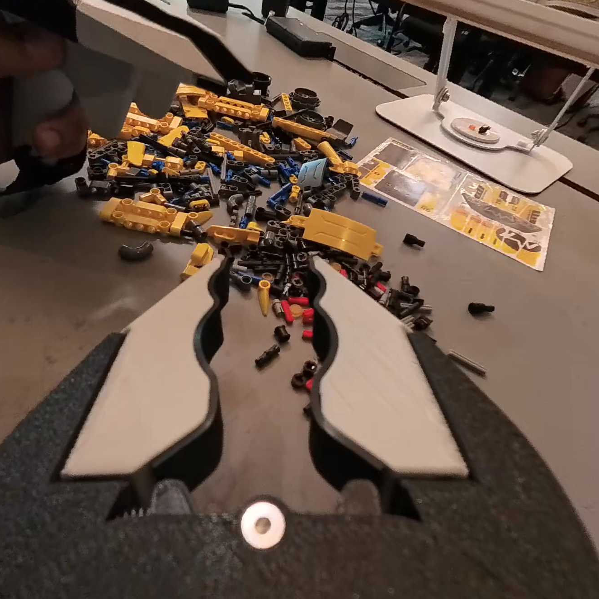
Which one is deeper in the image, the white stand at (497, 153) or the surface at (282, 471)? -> the white stand at (497, 153)
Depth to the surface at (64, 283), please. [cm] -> about 20.5 centimeters
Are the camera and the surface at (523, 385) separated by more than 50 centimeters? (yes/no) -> no
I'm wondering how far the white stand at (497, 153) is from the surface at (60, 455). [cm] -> about 53.9 centimeters
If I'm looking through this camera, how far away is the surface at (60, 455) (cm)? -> about 6.3 centimeters
